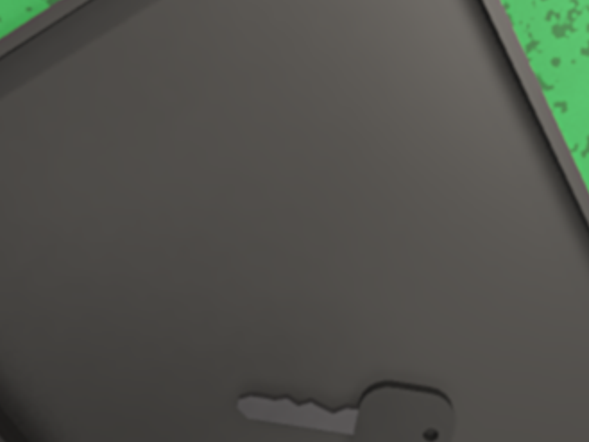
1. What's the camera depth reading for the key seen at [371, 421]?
Maybe 20.1cm.
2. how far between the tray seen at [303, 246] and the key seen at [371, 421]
approx 4.8cm
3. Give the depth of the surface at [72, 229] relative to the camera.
About 19.2cm.
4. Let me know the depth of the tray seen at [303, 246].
The depth is 18.9cm.
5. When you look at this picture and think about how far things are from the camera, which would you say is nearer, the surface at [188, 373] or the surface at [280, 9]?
It's the surface at [280, 9].
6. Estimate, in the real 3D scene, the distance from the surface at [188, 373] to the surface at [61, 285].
approx 3.7cm
